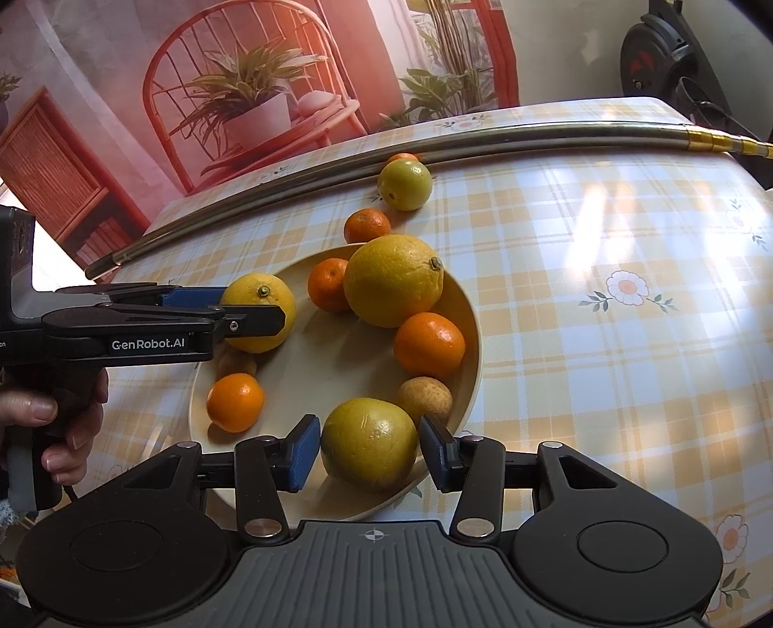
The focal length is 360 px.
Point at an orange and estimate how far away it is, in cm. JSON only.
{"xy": [430, 345], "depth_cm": 18.2}
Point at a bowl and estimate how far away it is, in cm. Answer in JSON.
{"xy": [334, 358], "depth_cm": 23.5}
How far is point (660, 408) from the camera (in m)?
0.14
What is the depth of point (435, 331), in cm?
18.4
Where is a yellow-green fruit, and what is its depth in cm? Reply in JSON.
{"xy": [368, 437], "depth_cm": 12.2}
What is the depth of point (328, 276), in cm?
23.9
